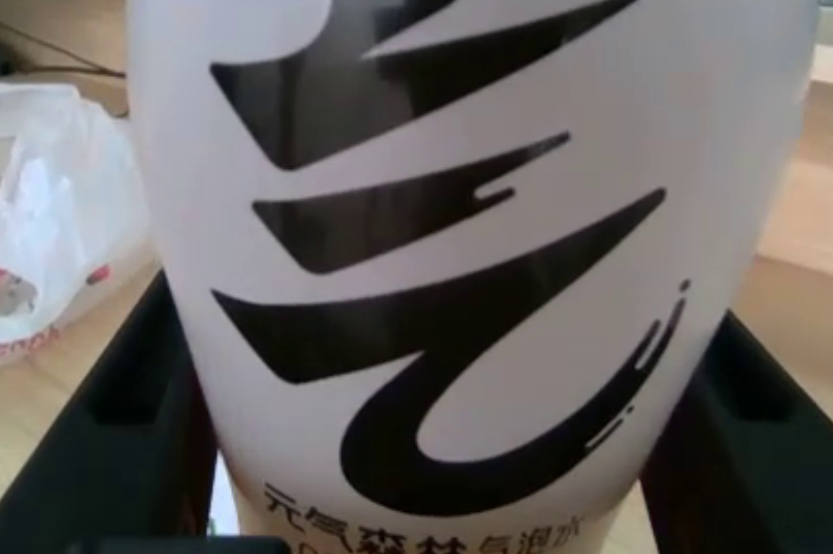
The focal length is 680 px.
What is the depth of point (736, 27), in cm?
5.6
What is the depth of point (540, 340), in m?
0.065
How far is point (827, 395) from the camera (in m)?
0.364
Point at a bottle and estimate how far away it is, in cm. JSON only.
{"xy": [474, 228], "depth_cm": 5.9}
